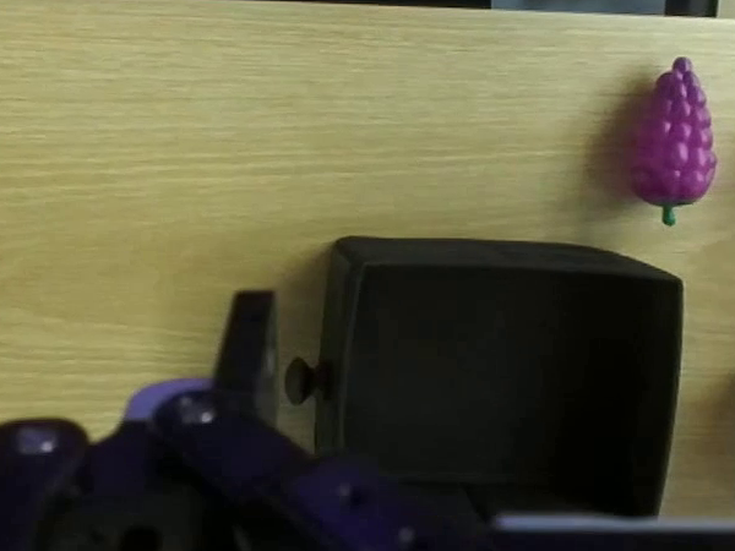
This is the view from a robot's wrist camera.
(1) Less than 30 inches between the lens and the black basket at pixel x=507, y=370? (yes/no)
Solution: Yes
(2) What is the distance between the camera and the spot at x=314, y=60? Give it in inches. Reply in plain English.
Solution: About 18.1 inches.
(3) From where this photo was taken, how far away is the spot at x=635, y=45? Give it in inches. Reply in plain English.
Solution: It's roughly 19.1 inches from the lens.
(4) Ranking the spot at x=244, y=356 and the spot at x=499, y=145 by distance from the camera, which comes out farther? Reply in plain English.
Solution: The spot at x=499, y=145 is further.
